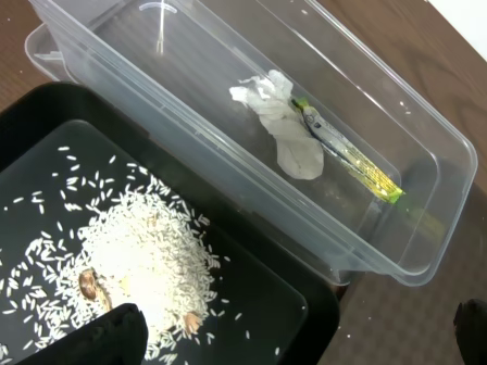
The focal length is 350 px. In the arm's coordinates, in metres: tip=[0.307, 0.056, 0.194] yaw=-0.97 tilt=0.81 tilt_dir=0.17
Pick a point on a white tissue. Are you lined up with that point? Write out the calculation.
White tissue: pixel (265, 96)
Going straight down, the gripper lands at: (191, 299)
Offset right in the picture ≈ 0.042 m
Offset up in the picture ≈ 0.167 m
Picture right, in the arm's axes = (cos(yaw), sin(yaw)) = (cos(-0.97), sin(-0.97)) = (0.565, -0.825)
Picture up, in the arm's axes = (-sin(yaw), cos(yaw)) = (0.825, 0.565)
Move = offset right × picture right + offset up × picture up = 0.042 × (0.565, -0.825) + 0.167 × (0.825, 0.565) = (0.162, 0.060) m
Target = tip + move = (0.307, 0.056) + (0.162, 0.060) = (0.469, 0.116) m
Length of the move = √(0.162² + 0.060²) = 0.173 m
Lined up (within 0.02 m)? 0.173 ≥ 0.02, so no
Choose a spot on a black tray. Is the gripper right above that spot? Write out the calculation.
Black tray: pixel (4, 162)
Going straight down, the gripper lands at: (191, 299)
Offset right in the picture ≈ -0.135 m
Offset up in the picture ≈ 0.093 m
Picture right, in the arm's axes = (cos(yaw), sin(yaw)) = (cos(-0.97), sin(-0.97)) = (0.565, -0.825)
Picture up, in the arm's axes = (-sin(yaw), cos(yaw)) = (0.825, 0.565)
Move = offset right × picture right + offset up × picture up = -0.135 × (0.565, -0.825) + 0.093 × (0.825, 0.565) = (0.000, 0.164) m
Target = tip + move = (0.307, 0.056) + (0.000, 0.164) = (0.307, 0.220) m
Length of the move = √(0.000² + 0.164²) = 0.164 m
Lined up (within 0.02 m)? 0.164 ≥ 0.02, so no
